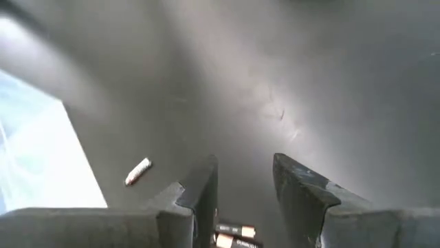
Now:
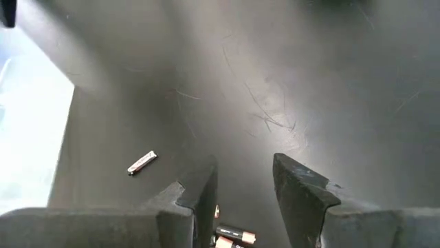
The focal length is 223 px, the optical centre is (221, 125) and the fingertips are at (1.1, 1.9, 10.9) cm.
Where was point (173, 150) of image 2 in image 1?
[168, 156]
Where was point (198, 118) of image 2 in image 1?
[190, 121]
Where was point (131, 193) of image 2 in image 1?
[130, 203]
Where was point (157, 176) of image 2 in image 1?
[154, 184]
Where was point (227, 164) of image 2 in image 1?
[226, 163]
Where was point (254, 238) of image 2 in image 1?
[254, 231]
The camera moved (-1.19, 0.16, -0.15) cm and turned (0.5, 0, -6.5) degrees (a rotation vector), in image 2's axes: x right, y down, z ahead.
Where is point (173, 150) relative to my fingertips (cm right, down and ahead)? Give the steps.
Same point in image 1: (168, 156)
Lens distortion: small
Corrected for the turn = (168, 156) rotated by (-0.5, 0, 6.5) degrees = (165, 152)
Parallax in x = 165 - 173 = -8 px, too small to triangulate
Depth by eye ~ 29.7 cm
Right of the camera = (x - centre x) * depth / focal length = (173 - 221) * 29.7 / 223 = -6.4 cm
Down from the camera = (y - centre y) * depth / focal length = (150 - 125) * 29.7 / 223 = 3.3 cm
From the fingertips = (right, down, depth) - fingertips = (-6.4, 3.3, 29.7) - (1.1, 1.9, 10.9) = (-7.5, 1.4, 18.8) cm
If I closed now, would that point be between the fingertips? no
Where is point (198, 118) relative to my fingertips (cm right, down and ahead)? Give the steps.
Same point in image 1: (190, 121)
Lens distortion: small
Corrected for the turn = (190, 121) rotated by (-0.5, 0, 6.5) degrees = (191, 119)
Parallax in x = 191 - 198 = -7 px, too small to triangulate
Depth by eye ~ 30.4 cm
Right of the camera = (x - centre x) * depth / focal length = (198 - 221) * 30.4 / 223 = -3.1 cm
Down from the camera = (y - centre y) * depth / focal length = (118 - 125) * 30.4 / 223 = -1.0 cm
From the fingertips = (right, down, depth) - fingertips = (-3.1, -1.0, 30.4) - (1.1, 1.9, 10.9) = (-4.2, -2.9, 19.5) cm
If I closed now, would that point be between the fingertips? no
